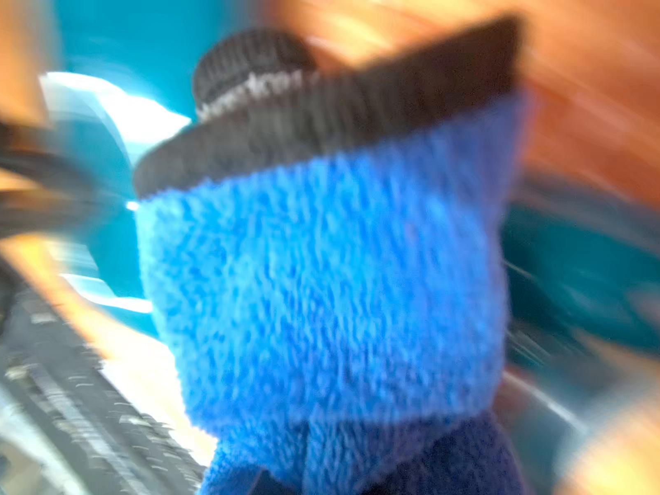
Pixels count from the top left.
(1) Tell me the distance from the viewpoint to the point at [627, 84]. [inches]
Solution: 4.4
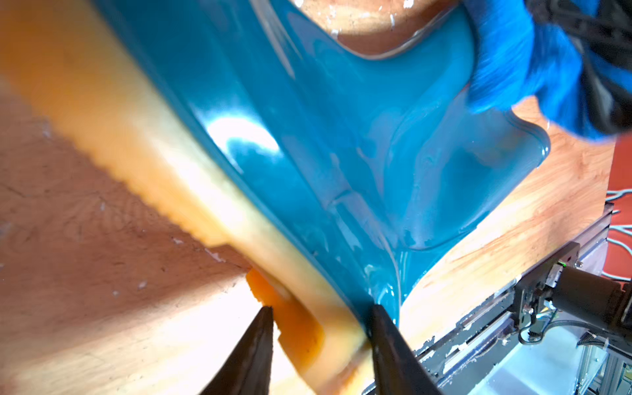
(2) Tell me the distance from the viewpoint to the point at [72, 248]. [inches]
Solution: 3.5
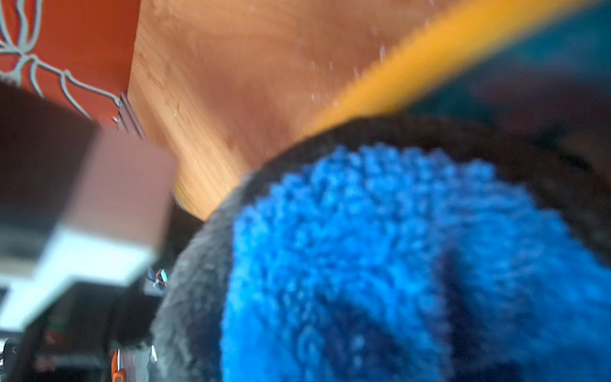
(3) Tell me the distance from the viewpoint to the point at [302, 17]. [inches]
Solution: 8.1
